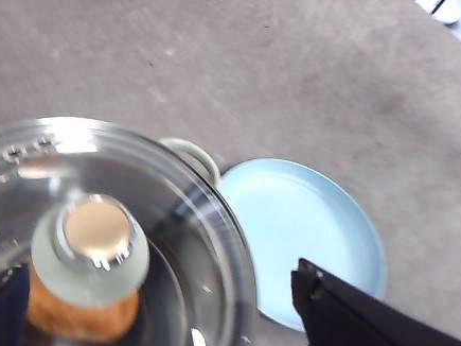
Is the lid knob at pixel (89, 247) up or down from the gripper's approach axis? Down
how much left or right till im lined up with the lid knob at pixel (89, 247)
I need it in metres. Left by 0.04 m
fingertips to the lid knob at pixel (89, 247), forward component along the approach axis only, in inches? Roughly 5 in
